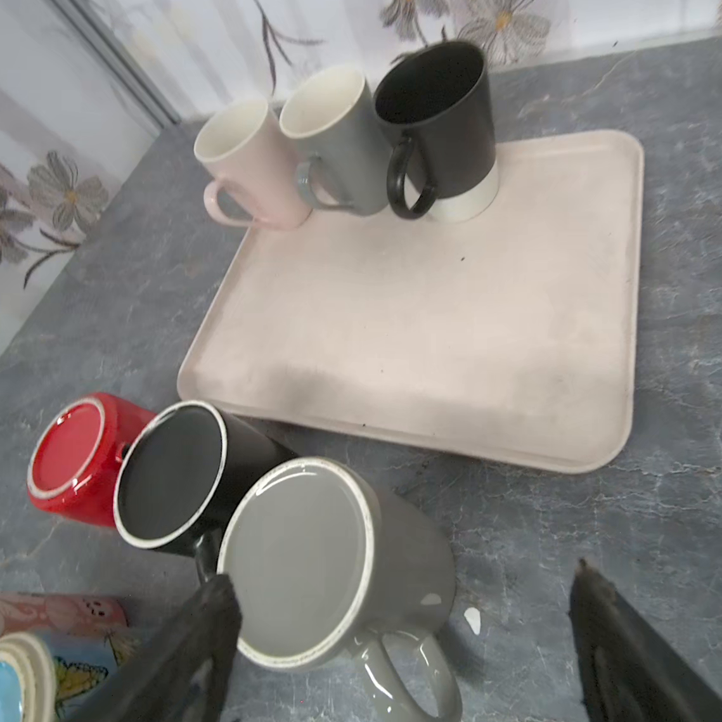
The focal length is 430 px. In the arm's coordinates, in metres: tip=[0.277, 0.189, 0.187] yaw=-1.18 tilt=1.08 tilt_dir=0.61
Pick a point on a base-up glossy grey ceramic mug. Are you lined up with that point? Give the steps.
Base-up glossy grey ceramic mug: pixel (298, 563)
Spot straight below the gripper: (517, 635)
Gap right in the image ≈ -0.070 m
Gap up in the image ≈ 0.020 m
Image right, in the arm's axes = (cos(yaw), sin(yaw)) = (cos(-1.18), sin(-1.18)) = (0.381, -0.925)
Image up, in the arm's axes = (-sin(yaw), cos(yaw)) = (0.925, 0.381)
Move = gap right · image right + gap up · image up = -0.070 · (0.381, -0.925) + 0.020 · (0.925, 0.381) = (-0.008, 0.072) m
Goal = tip + move = (0.277, 0.189) + (-0.008, 0.072) = (0.269, 0.261) m
Distance to move = √((-0.008)² + 0.072²) = 0.072 m
Lined up (within 0.02 m)? 0.072 ≥ 0.02, so no
